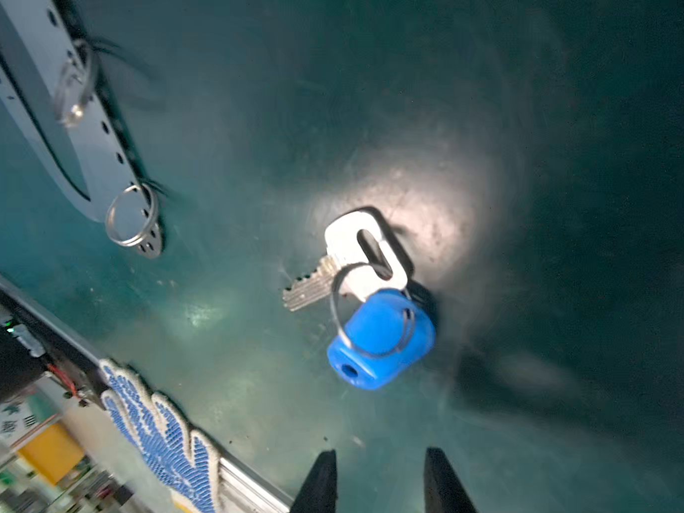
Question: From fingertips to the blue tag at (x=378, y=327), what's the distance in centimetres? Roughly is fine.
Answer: 4

